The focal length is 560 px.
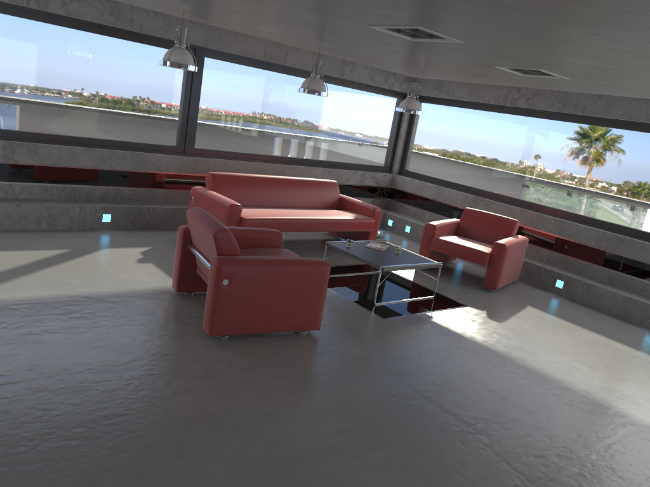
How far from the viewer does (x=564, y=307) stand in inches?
285

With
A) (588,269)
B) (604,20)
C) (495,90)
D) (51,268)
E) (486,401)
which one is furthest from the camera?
(495,90)

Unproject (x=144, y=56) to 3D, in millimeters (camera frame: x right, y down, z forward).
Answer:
(-2336, -2426, 7282)

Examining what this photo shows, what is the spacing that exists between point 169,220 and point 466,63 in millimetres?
4297

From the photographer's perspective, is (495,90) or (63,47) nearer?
(63,47)

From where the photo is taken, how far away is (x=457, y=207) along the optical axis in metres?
9.54

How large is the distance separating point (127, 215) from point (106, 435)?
15.1 ft

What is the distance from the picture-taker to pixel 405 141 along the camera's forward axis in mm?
10544

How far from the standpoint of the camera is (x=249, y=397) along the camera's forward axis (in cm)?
375

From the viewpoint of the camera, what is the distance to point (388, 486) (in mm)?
3085

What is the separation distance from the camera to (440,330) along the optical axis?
5618 mm

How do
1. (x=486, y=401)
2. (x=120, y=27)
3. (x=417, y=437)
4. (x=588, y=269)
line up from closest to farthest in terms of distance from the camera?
(x=417, y=437) < (x=486, y=401) < (x=120, y=27) < (x=588, y=269)

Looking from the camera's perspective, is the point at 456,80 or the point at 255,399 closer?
the point at 255,399

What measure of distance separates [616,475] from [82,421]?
3284 millimetres

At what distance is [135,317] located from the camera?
4.69 m

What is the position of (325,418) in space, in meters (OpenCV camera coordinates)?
(0.01, 1.14, 3.65)

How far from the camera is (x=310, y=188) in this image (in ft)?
27.5

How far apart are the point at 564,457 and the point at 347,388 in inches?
59.4

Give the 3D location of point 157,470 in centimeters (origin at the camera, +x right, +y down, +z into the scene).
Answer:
(-86, 117, 289)

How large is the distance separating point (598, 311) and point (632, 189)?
1720 mm

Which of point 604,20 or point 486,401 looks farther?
point 486,401

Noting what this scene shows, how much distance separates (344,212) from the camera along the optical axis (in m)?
8.37

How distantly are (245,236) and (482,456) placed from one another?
296cm
